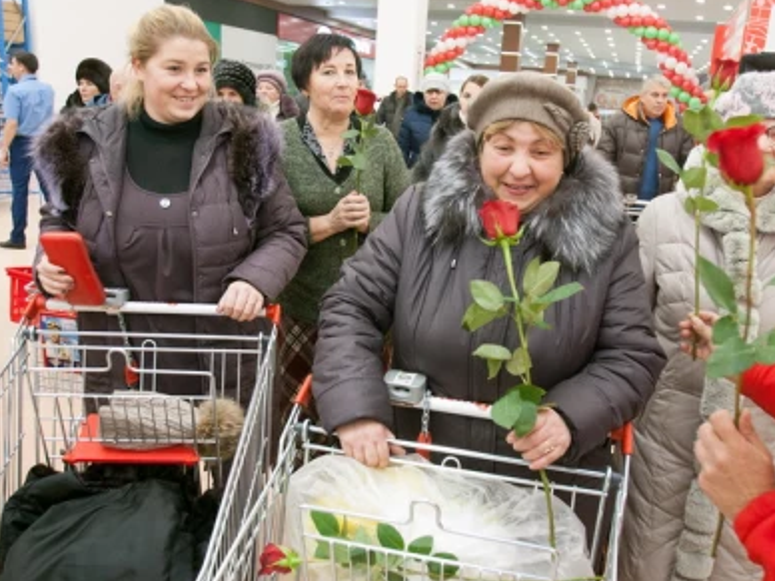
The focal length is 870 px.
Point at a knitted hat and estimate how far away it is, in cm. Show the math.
Position in the image: (534, 108)
Endpoints: (424, 84), (590, 124)
Size in the image = √((590 − 424)² + (124 − 84)²) = 171 px
True size ≈ 35.2 cm
Distance = focal length × true size / size in the image = 870 × 35.2 / 171 = 179.1 cm
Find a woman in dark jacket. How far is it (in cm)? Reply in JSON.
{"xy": [434, 308], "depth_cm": 178.1}
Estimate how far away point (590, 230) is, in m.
1.75
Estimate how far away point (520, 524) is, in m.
1.55
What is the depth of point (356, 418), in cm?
165.4
